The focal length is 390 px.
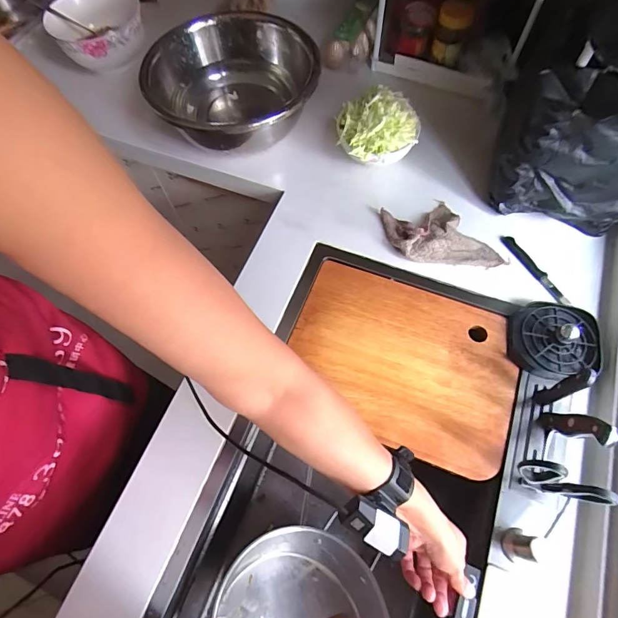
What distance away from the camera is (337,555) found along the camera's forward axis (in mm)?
582

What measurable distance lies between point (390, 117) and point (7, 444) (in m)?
0.71

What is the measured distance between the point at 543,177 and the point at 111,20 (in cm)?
91.9

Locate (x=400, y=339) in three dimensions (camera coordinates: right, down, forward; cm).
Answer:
(14.6, 4.9, 62.3)

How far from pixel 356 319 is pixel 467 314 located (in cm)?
18.1

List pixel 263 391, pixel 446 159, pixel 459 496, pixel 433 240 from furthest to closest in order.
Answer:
pixel 446 159 > pixel 433 240 > pixel 459 496 > pixel 263 391

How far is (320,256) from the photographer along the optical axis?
0.69m

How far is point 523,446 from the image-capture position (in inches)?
22.13

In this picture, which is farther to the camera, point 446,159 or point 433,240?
point 446,159

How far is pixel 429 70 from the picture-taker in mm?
827

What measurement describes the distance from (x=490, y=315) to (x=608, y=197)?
0.25m

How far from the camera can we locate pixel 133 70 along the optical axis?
842 millimetres

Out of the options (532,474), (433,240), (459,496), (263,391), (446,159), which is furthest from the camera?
(446,159)

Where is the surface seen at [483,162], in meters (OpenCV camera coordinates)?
(0.381, -0.320, 0.849)

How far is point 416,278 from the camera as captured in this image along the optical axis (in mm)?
665

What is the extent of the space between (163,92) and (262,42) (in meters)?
0.22

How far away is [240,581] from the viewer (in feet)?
1.87

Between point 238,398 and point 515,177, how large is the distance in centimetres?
59.1

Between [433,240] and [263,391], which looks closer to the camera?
[263,391]

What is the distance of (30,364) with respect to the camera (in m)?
0.42

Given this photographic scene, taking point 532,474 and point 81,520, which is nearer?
point 532,474

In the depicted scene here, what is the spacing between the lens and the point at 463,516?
52.4 centimetres

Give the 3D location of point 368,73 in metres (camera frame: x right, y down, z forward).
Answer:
(0.134, -0.526, 0.871)
